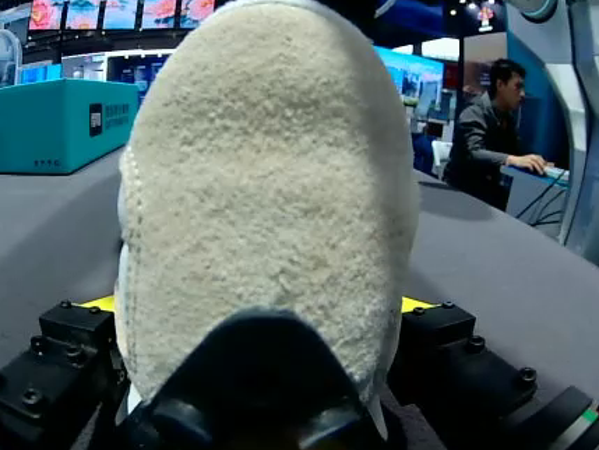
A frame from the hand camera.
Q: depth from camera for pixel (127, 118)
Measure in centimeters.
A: 54.4 centimeters
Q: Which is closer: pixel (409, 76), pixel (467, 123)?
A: Pixel (467, 123)
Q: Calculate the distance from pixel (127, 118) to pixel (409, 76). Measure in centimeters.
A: 254.8 centimeters
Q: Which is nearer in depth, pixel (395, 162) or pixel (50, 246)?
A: Pixel (395, 162)
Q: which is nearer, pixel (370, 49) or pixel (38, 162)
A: Pixel (370, 49)
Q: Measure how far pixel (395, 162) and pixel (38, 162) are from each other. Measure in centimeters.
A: 46.6 centimeters
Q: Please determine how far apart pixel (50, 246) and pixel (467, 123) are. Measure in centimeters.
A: 157.4 centimeters
